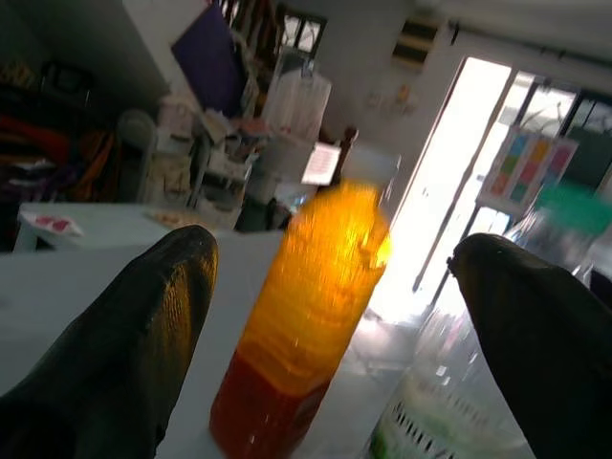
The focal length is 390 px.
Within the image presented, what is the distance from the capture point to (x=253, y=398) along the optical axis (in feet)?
0.73

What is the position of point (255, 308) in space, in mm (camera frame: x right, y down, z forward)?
(-30, 49, 227)

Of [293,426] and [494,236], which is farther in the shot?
[293,426]

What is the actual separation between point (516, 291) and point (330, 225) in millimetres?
131

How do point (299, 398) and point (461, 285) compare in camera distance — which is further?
point (299, 398)

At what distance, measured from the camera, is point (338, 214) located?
20.4 centimetres

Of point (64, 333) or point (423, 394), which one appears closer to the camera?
point (64, 333)

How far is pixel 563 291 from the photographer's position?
0.07 meters

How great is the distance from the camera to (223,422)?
234 mm

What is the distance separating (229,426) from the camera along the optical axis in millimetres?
231

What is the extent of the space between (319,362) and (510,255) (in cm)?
15.4

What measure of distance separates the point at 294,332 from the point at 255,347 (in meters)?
0.03

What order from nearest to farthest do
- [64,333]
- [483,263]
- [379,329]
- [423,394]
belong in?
[64,333]
[483,263]
[423,394]
[379,329]

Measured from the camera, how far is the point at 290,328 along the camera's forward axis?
0.691 ft

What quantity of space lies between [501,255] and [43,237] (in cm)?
123.2

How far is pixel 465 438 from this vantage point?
17.6 cm

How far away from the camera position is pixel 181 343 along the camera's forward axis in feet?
0.24

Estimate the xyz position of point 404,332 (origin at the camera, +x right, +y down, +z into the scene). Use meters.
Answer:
(0.135, 0.149, 0.536)

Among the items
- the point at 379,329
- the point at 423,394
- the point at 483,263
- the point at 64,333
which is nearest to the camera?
the point at 64,333

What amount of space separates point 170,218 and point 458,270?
1.53 metres

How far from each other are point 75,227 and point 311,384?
1134 millimetres

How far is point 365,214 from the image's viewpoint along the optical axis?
0.21m

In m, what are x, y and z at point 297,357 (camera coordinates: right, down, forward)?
(-0.005, 0.072, 0.212)
